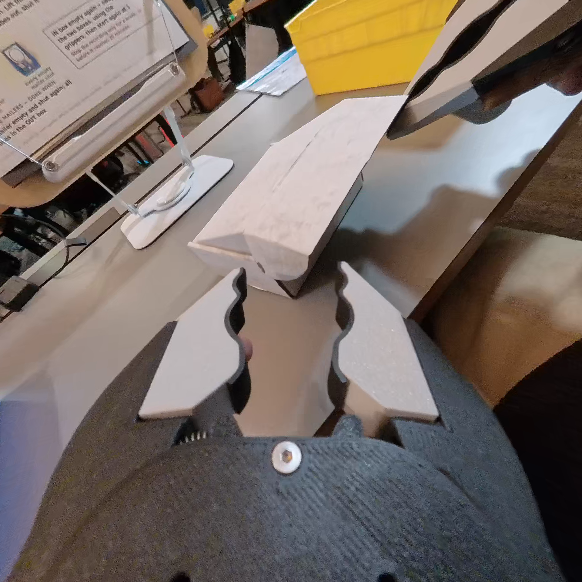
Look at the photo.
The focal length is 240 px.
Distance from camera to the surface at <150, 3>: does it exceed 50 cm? no
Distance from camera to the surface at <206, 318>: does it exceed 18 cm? no
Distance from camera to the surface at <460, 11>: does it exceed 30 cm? no
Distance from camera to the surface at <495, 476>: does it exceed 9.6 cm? no
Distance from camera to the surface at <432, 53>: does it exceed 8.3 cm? yes
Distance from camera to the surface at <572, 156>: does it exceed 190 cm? no
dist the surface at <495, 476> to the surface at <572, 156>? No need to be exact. 153 cm
